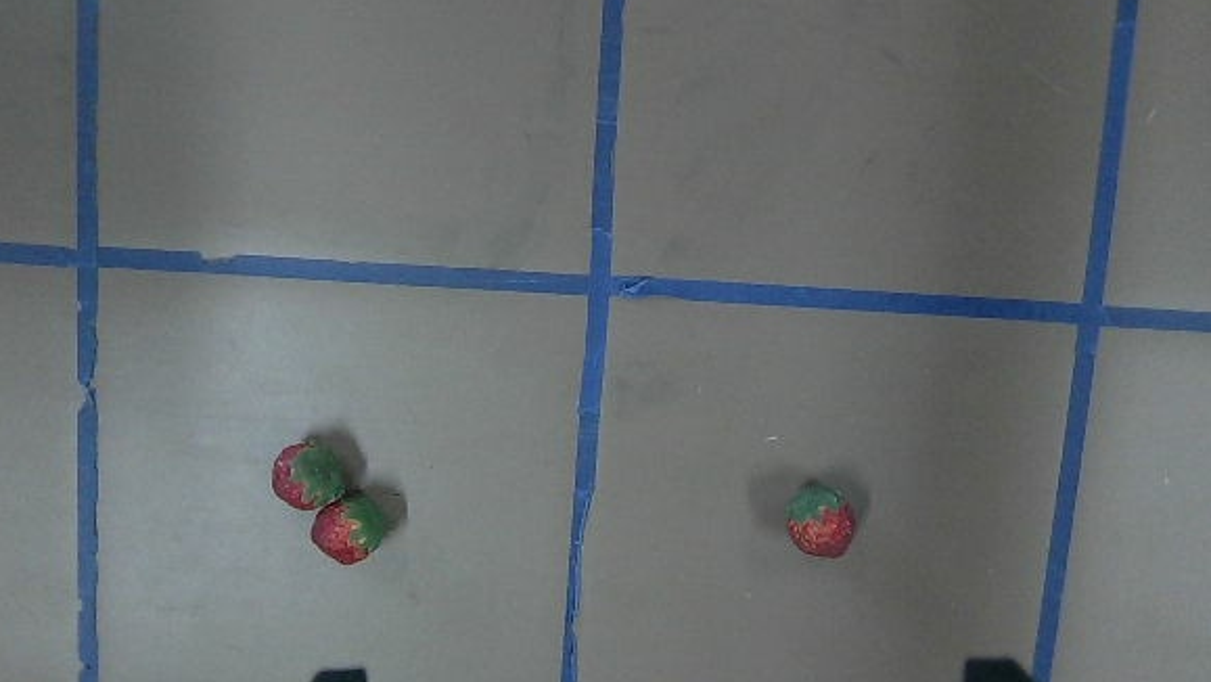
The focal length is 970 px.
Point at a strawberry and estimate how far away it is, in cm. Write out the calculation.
Position in the image: (306, 471)
Opposite edges: (272, 485), (342, 465)
Span in the image = √((342 - 272)² + (485 - 465)²) = 73 px
Real span ≈ 3.3 cm
Distance from the camera = focal length · real span / span in the image = 970 · 3.3 / 73 = 43.8 cm
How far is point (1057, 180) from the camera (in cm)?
45.7
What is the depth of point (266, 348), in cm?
46.7
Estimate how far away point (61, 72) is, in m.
0.45
